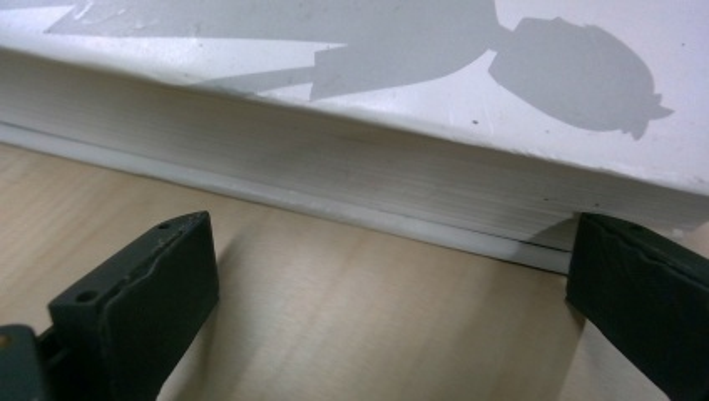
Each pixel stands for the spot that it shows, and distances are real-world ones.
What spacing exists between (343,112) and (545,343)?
0.077 metres

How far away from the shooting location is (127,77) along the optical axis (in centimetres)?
8.6

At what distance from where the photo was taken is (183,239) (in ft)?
0.238

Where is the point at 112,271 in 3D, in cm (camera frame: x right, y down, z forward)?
(-4.1, 1.2, 6.1)

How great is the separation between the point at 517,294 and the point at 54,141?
0.492 feet

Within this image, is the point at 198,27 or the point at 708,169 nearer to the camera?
the point at 708,169

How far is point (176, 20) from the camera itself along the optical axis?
0.298ft

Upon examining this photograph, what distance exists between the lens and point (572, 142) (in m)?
0.072

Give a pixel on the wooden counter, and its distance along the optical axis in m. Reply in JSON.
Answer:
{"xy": [351, 308], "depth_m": 0.097}

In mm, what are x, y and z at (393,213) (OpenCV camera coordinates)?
(11, 4, 106)

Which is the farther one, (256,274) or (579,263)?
(256,274)

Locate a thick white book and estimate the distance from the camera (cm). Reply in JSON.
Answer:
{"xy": [335, 157], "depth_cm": 9.3}

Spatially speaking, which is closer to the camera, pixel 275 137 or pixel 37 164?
pixel 275 137

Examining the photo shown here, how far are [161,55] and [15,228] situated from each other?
7.2 centimetres

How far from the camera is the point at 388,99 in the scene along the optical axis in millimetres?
78

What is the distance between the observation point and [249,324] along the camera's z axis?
3.75 inches

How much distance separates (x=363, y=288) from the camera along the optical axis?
99mm

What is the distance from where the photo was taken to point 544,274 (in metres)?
0.101

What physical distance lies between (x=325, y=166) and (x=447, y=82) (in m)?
0.037
